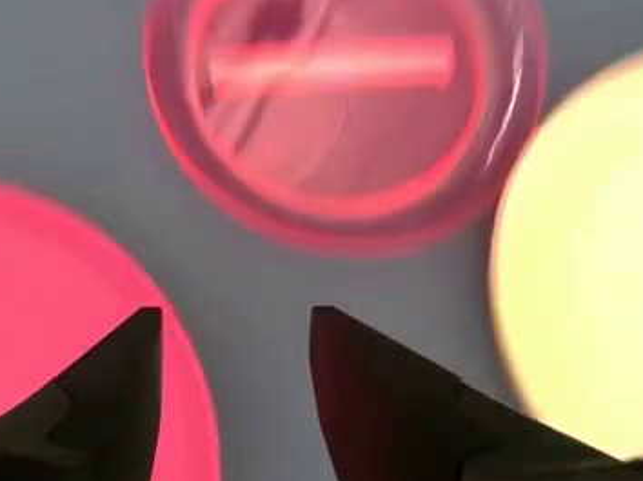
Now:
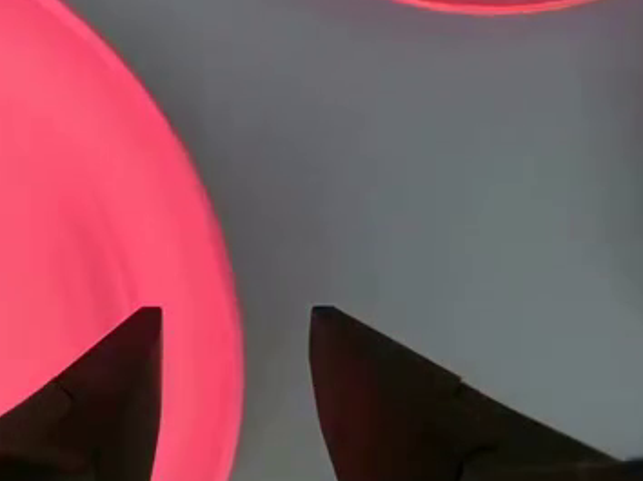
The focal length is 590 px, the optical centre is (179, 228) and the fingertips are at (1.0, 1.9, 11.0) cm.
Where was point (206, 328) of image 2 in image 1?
[194, 442]
